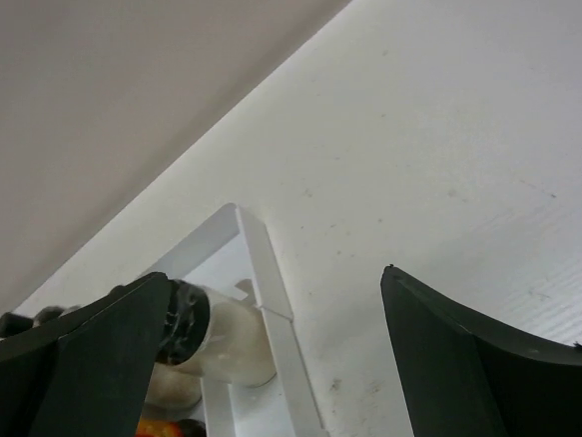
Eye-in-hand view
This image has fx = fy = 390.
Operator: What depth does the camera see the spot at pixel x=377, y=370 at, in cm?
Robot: Maybe 27.6 centimeters.
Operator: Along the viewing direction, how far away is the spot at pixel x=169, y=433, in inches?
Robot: Somewhere near 11.3 inches.
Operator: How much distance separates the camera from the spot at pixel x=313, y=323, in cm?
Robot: Maybe 32.6 centimeters.
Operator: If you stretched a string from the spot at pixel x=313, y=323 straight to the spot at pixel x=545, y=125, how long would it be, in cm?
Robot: Estimated: 23.1 centimeters.
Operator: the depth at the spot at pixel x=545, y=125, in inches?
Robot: That's 11.3 inches.
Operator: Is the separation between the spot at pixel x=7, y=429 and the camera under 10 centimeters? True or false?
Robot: True
